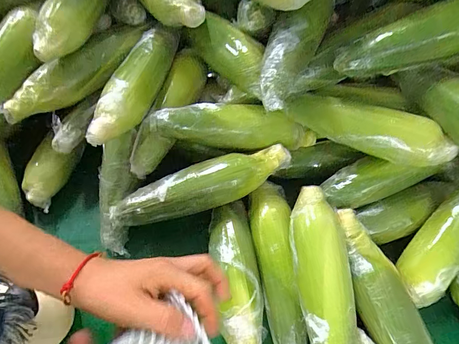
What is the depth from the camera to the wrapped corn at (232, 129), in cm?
47.0
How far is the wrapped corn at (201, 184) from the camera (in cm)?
45.8
